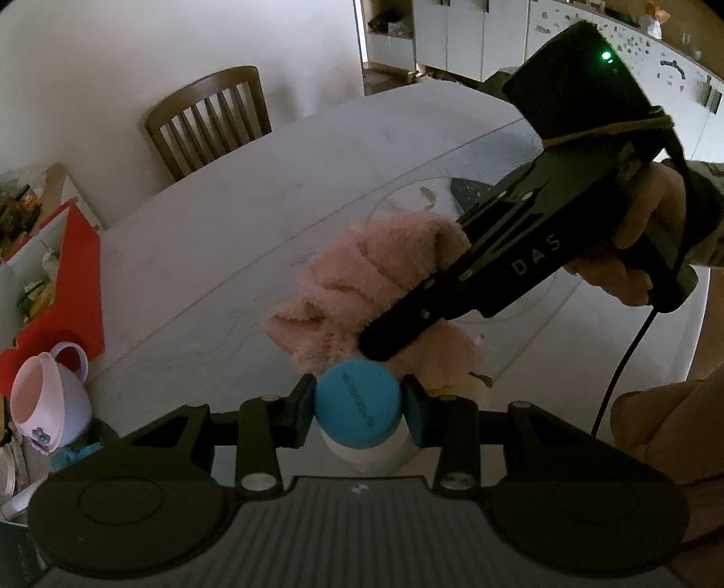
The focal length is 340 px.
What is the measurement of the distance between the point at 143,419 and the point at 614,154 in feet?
1.46

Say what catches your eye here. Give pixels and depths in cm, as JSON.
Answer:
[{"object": "fluffy pink cloth", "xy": [362, 284], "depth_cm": 16.5}, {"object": "white table", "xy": [254, 217], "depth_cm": 46.7}, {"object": "wooden chair", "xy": [212, 118], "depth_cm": 103.8}, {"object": "red box", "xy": [76, 276], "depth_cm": 35.3}, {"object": "blue cap", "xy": [357, 409], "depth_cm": 12.7}]

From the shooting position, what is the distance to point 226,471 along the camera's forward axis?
0.894ft

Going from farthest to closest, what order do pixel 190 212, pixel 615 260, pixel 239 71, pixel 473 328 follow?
1. pixel 239 71
2. pixel 190 212
3. pixel 473 328
4. pixel 615 260

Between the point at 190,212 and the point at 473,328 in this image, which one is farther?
the point at 190,212

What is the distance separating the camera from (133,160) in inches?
37.39

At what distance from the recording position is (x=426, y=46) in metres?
2.19

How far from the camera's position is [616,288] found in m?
0.16

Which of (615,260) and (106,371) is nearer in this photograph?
(615,260)

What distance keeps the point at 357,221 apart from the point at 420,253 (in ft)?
0.97

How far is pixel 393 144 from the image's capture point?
0.54 meters

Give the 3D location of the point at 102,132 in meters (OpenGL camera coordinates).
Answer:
(-0.875, 0.579, -0.796)

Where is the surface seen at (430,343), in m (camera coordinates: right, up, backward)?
(0.037, -0.021, -0.171)

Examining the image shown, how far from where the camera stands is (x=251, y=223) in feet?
1.51

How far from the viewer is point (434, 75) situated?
7.891ft

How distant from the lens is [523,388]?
29.2 cm

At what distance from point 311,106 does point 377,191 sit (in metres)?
1.12

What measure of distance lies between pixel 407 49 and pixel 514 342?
307.9 centimetres
